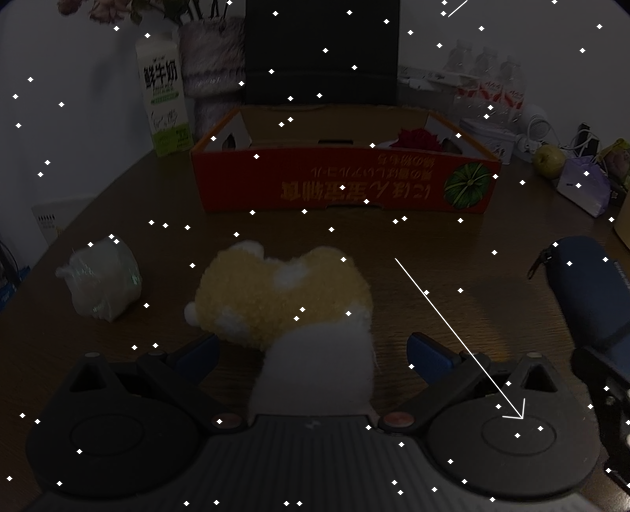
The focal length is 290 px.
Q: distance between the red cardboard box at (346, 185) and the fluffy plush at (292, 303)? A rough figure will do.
Around 18 cm.

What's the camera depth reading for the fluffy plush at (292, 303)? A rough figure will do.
Around 14 cm.

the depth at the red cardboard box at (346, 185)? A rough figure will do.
Around 28 cm.

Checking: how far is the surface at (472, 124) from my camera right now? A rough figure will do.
Around 43 cm.

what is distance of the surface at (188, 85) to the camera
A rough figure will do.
Around 42 cm.

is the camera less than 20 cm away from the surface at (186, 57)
No.

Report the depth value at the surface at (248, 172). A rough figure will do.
Around 27 cm.

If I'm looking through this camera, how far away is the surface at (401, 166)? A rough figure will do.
Around 27 cm.

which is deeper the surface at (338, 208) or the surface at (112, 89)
The surface at (112, 89).

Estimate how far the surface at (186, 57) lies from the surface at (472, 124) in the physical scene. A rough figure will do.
Around 52 cm.

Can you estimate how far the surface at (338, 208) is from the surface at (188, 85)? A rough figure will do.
Around 37 cm.

